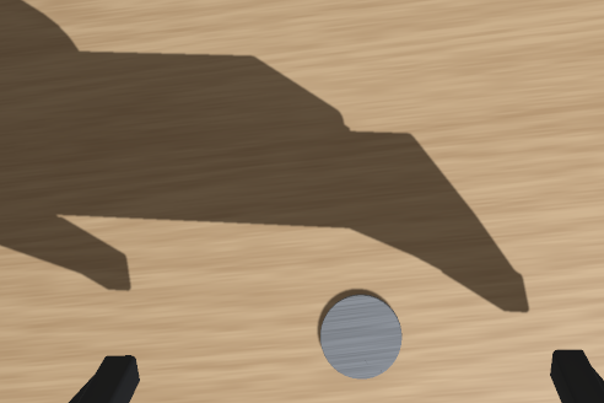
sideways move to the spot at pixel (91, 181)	left 7 centimeters
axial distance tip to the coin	2 centimeters
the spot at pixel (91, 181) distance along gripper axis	5 centimeters
